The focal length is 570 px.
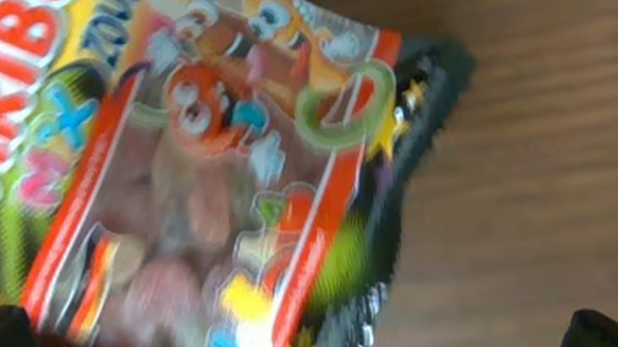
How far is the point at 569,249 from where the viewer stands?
0.171 meters

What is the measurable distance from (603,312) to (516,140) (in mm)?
57

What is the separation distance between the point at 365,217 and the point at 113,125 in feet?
0.232

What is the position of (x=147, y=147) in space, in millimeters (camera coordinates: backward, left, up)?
(-148, 42, 7)

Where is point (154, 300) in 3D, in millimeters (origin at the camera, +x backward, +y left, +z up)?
(-150, 40, -33)

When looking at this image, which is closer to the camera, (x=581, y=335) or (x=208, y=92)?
(x=581, y=335)

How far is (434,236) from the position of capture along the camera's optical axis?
17.0 centimetres

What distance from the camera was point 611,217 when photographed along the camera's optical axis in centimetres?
17.1

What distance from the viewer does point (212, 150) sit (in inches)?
5.76

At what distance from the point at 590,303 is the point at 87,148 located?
0.150 meters

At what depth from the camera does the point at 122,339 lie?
0.151 m

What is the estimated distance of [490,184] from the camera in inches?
6.66

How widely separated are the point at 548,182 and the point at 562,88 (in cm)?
2.8

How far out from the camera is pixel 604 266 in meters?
0.172

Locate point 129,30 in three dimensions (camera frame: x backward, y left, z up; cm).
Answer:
(-14.9, 4.8, 3.8)

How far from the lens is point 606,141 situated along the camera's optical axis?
16.9 cm

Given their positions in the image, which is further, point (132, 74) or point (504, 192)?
point (504, 192)

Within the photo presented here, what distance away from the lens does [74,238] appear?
151 millimetres

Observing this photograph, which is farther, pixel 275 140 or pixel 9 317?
pixel 275 140

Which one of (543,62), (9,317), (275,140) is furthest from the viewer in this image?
(543,62)

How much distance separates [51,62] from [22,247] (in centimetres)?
5.1

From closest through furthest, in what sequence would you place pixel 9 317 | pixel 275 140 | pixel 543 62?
pixel 9 317 → pixel 275 140 → pixel 543 62
